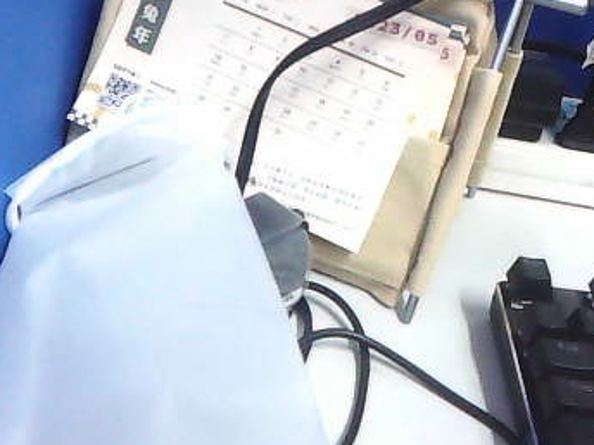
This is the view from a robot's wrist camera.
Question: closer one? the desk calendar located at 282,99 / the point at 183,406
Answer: the point at 183,406

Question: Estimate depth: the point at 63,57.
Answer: 37.8 cm

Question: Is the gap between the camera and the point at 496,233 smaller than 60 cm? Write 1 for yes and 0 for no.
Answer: 1

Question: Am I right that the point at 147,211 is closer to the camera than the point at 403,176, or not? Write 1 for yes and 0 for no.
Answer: 1

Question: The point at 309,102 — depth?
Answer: 35.8 cm

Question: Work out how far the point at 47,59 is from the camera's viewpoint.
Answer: 35.6 cm

